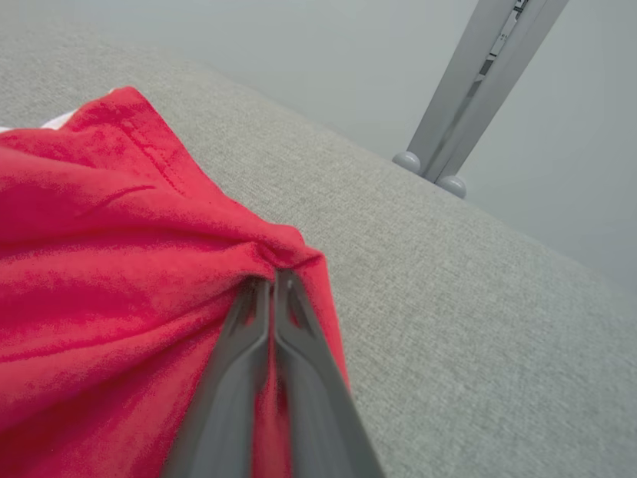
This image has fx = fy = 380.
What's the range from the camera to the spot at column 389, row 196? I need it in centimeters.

24 centimeters

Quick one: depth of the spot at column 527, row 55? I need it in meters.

0.45 meters

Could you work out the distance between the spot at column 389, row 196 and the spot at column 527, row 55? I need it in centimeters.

33 centimeters

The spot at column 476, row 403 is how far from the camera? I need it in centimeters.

14 centimeters

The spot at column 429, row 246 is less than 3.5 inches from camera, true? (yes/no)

No

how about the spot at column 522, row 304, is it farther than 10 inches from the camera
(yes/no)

No

